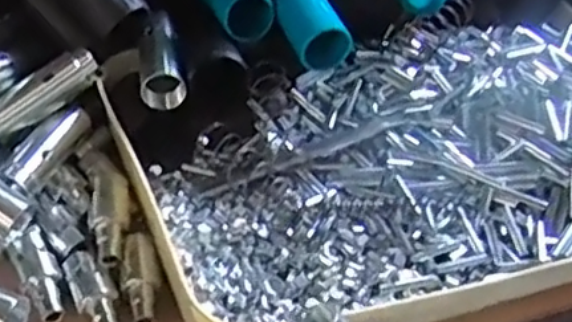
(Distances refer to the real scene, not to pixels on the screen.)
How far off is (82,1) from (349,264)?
21.1 centimetres

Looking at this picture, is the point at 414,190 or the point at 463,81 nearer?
the point at 414,190

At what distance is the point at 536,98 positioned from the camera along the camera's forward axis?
0.441m

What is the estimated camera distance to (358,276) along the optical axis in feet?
1.238

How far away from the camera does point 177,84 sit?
429 millimetres

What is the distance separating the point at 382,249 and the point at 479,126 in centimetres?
9.7

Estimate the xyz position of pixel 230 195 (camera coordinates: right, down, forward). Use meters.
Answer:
(-0.030, 0.018, 0.416)

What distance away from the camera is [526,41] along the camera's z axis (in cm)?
48.2

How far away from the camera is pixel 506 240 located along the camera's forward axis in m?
0.402

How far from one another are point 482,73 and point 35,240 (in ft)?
0.888

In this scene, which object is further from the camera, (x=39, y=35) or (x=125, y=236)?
(x=39, y=35)

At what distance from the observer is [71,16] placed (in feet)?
1.487

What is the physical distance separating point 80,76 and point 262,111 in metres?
0.105

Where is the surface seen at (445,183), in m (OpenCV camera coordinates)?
(0.085, 0.012, 0.418)

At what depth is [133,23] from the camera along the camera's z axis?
45.9cm

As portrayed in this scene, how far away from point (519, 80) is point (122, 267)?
0.803ft

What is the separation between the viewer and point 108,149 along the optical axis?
1.493 feet

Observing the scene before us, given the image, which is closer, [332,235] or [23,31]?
[332,235]

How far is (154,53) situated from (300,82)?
0.292ft

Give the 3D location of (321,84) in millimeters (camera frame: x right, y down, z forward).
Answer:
(22, -46, 474)

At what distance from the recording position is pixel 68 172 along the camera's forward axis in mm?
451
